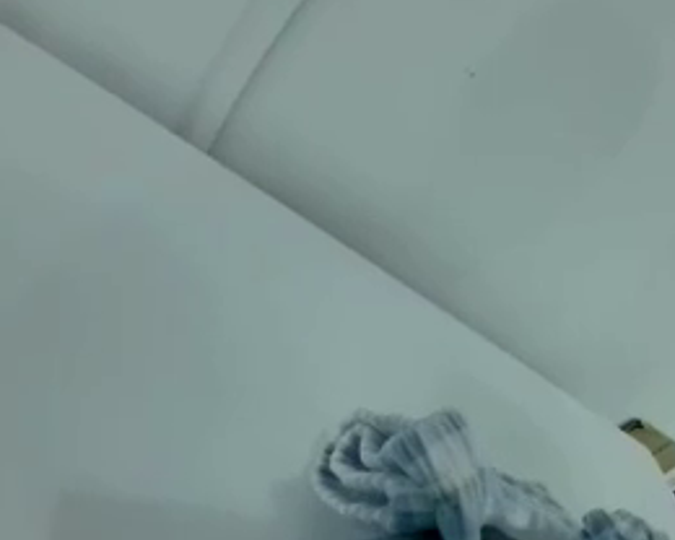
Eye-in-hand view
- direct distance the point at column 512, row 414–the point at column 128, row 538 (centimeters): 35.1
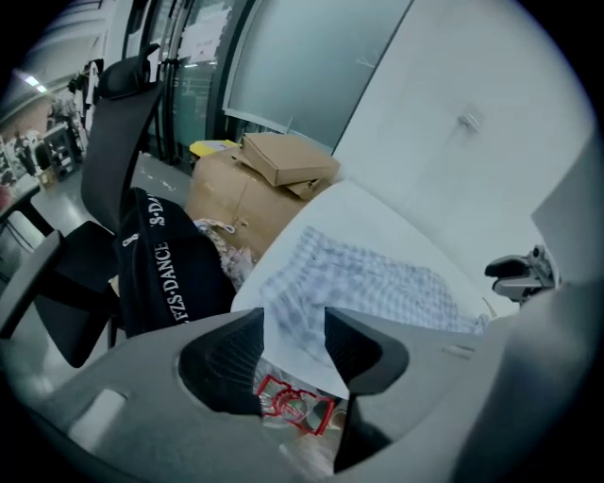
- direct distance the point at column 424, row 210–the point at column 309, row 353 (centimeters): 68.5
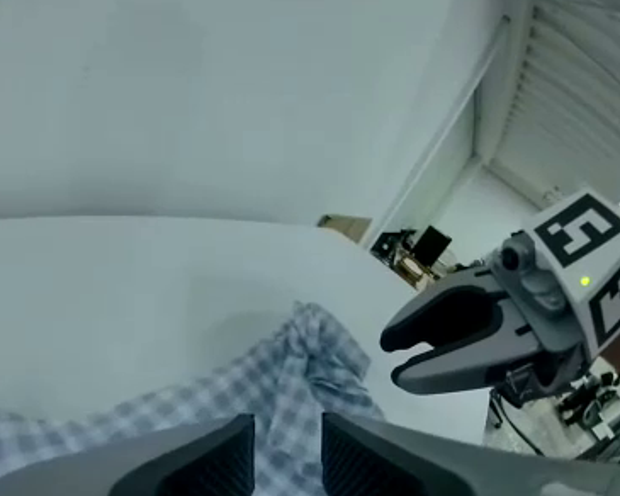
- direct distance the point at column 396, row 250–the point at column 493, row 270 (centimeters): 313.5
